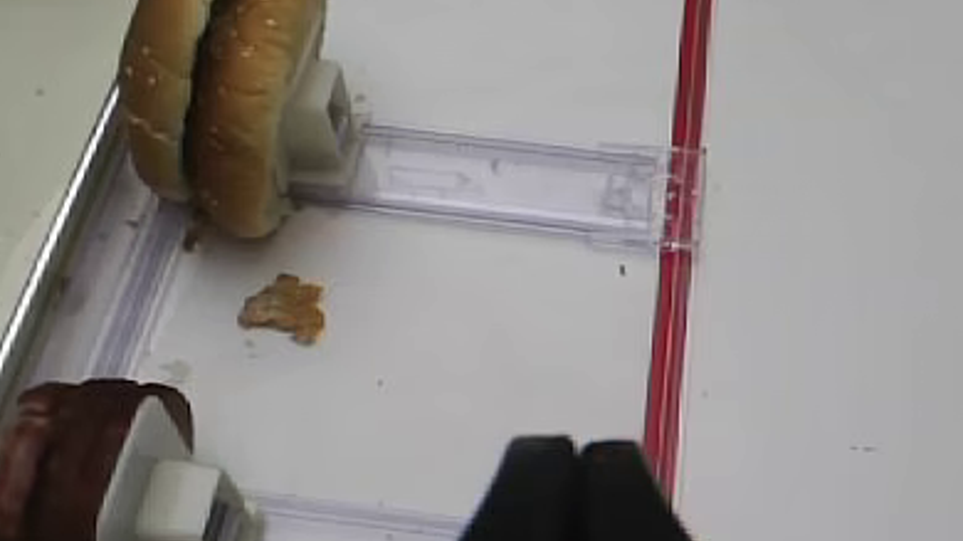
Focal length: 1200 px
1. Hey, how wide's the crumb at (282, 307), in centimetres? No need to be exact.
2
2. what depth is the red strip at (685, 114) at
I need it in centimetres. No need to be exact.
34
